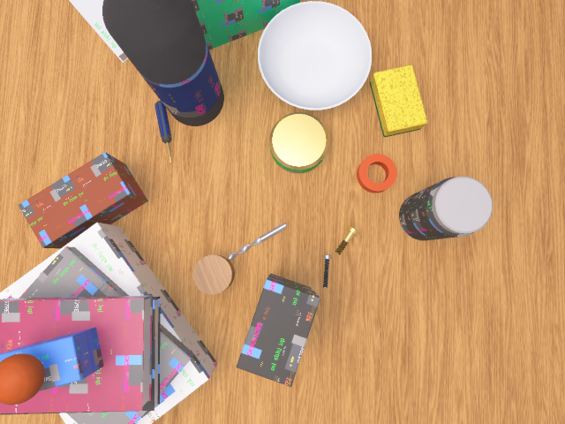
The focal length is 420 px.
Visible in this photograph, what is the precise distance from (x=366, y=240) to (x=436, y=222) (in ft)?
0.467

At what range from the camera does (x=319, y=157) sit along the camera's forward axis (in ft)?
1.958

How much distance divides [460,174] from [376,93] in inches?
6.91

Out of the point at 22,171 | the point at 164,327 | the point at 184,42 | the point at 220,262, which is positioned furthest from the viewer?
the point at 22,171

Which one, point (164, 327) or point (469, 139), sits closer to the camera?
point (164, 327)

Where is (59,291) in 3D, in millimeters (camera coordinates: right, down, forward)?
(-271, 96, 510)

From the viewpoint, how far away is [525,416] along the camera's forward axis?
0.593m

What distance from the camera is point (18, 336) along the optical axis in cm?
45.3

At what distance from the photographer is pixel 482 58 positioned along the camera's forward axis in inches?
25.60

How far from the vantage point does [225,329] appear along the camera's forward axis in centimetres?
60.5

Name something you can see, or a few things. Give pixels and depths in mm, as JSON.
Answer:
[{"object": "bowl", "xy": [314, 55], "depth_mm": 646}]

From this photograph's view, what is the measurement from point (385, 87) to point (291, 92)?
138 mm

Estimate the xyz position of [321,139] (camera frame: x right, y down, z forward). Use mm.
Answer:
(56, -104, 600)

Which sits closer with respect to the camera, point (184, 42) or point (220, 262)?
point (184, 42)

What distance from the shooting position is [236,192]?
0.627 meters

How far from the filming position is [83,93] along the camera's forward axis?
2.108 feet

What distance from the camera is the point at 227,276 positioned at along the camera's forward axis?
578 millimetres

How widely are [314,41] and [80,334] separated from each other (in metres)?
0.513
